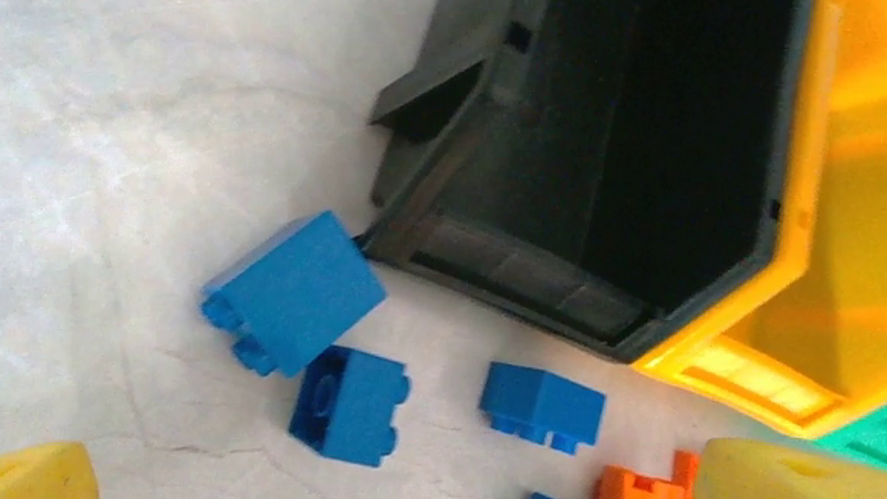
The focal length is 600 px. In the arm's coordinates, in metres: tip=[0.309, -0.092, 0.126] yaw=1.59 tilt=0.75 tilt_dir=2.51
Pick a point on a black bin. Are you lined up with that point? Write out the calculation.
Black bin: at (643, 106)
Going straight down, the gripper lands at: (220, 396)
Gap right in the picture ≈ 0.168 m
Gap up in the picture ≈ 0.113 m
Picture right, in the arm's axes = (cos(yaw), sin(yaw)) = (cos(1.59), sin(1.59)) = (-0.019, 1.000)
Picture up, in the arm's axes = (-sin(yaw), cos(yaw)) = (-1.000, -0.019)
Move = gap right × picture right + gap up × picture up = 0.168 × (-0.019, 1.000) + 0.113 × (-1.000, -0.019) = (-0.116, 0.166) m
Target = tip + move = (0.309, -0.092) + (-0.116, 0.166) = (0.193, 0.074) m
Distance to move = √((-0.116)² + 0.166²) = 0.203 m
Lined up (within 0.02 m)? 0.203 ≥ 0.02, so no
